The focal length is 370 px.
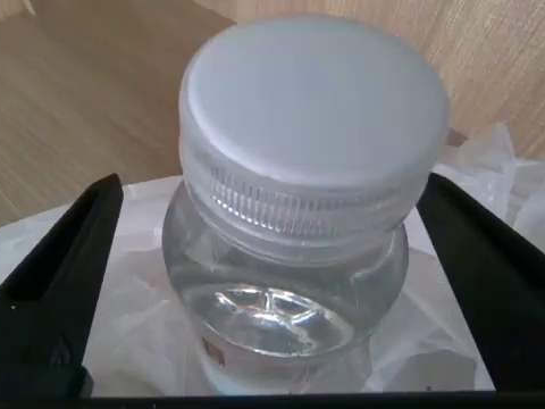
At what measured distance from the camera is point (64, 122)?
266mm

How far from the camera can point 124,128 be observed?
26.5 centimetres

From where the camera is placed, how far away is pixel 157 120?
0.271 metres

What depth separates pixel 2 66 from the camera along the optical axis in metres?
0.300

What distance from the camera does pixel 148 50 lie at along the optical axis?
1.038 feet

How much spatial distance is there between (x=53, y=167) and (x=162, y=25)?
0.177 metres

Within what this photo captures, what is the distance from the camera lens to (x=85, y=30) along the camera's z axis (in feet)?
1.084

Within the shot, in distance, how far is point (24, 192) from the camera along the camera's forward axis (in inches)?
9.09

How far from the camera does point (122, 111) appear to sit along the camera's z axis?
27.5cm

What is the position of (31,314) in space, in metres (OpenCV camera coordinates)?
(-0.046, 0.021, 0.067)

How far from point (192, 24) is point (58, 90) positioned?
0.137m

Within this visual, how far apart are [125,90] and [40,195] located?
4.31 inches

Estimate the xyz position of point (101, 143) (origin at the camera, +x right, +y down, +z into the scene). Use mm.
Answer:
(-123, -44, 256)

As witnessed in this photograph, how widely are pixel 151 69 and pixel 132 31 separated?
0.206 feet

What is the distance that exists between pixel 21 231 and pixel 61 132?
0.274 ft

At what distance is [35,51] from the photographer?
31.2 cm

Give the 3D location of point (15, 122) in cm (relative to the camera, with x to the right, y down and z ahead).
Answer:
(-19.7, -6.3, 26.4)

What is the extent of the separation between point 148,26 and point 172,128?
5.42 inches
